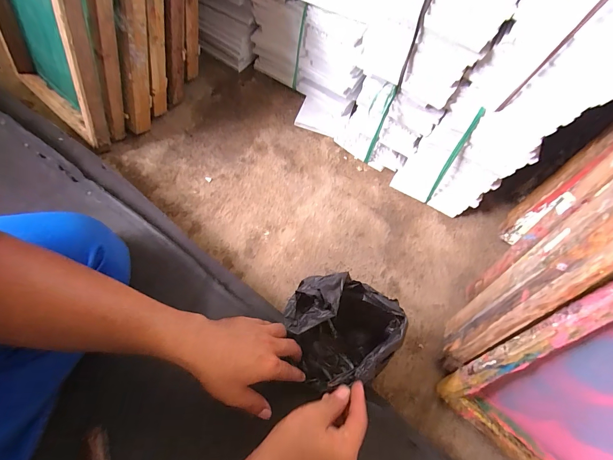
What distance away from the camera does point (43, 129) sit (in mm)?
574

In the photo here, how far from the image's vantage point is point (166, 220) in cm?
54.8

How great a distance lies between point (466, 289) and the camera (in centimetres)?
60.0

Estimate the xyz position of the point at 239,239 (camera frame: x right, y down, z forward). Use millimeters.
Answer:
(-131, 18, 605)

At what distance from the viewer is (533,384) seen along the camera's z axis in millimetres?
462

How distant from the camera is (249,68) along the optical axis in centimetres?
77.0

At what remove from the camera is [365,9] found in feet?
1.667

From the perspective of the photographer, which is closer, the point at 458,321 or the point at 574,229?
the point at 574,229

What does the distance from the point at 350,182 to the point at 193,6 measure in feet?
1.583

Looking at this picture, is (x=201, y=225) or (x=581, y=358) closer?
(x=581, y=358)

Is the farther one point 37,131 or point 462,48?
point 37,131

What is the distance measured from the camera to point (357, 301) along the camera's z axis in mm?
545

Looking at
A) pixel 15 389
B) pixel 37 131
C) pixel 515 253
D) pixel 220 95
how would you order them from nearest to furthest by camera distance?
pixel 15 389, pixel 515 253, pixel 37 131, pixel 220 95

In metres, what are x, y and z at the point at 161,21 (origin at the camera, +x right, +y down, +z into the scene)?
(-0.270, -0.388, 0.572)

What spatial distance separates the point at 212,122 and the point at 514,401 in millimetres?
782

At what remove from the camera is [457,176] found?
59.6 centimetres

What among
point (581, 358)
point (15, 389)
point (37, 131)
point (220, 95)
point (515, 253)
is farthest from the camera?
point (220, 95)

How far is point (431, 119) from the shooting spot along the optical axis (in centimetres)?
52.9

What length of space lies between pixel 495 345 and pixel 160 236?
1.844ft

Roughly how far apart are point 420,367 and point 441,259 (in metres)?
0.214

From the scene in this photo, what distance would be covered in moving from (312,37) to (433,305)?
22.55 inches

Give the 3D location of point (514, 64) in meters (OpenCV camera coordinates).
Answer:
(0.270, -0.214, 0.398)

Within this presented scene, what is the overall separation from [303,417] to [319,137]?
1.852 feet
